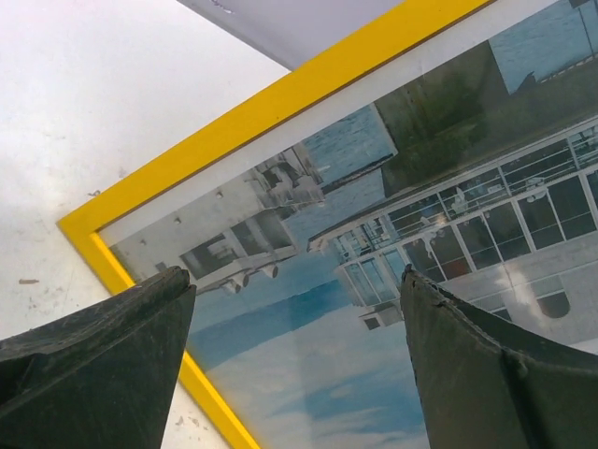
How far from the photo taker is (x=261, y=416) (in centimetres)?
35.2

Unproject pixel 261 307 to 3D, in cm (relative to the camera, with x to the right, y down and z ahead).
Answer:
(-2.9, 6.3, 30.8)

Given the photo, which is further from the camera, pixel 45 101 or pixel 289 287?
pixel 45 101

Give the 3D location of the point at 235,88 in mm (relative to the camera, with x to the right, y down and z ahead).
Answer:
(-88, -190, 568)

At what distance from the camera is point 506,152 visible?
22.1 cm

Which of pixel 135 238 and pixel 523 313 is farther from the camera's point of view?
pixel 135 238

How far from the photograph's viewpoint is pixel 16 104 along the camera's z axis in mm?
317

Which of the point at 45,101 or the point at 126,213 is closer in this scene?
the point at 126,213

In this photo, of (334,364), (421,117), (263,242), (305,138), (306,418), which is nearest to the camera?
(421,117)

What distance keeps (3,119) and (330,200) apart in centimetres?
25.4

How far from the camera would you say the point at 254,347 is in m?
0.324

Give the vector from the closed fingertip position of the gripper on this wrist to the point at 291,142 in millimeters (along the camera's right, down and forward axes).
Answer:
(-3, -69, 102)

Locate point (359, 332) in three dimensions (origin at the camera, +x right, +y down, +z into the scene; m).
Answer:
(0.045, 0.080, 0.297)

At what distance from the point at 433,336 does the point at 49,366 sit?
0.285 ft

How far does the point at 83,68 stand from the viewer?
37.6cm

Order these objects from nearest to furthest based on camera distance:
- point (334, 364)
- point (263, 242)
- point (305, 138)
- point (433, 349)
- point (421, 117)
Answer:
1. point (433, 349)
2. point (421, 117)
3. point (305, 138)
4. point (263, 242)
5. point (334, 364)

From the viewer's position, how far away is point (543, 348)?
75mm

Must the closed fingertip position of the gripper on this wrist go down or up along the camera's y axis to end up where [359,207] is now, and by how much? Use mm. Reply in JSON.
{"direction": "up", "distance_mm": 30}

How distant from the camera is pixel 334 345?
0.306 meters

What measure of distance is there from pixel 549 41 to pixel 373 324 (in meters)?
0.202

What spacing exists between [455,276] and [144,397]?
8.17 inches

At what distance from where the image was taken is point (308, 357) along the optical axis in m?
0.316

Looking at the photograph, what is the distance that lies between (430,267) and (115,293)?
0.243 meters

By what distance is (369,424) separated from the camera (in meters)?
0.327

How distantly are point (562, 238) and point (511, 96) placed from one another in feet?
0.292

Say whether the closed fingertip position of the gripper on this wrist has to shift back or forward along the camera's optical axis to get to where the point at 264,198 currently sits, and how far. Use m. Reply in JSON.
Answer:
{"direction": "forward", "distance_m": 0.122}

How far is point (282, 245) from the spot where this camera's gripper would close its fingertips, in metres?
0.134
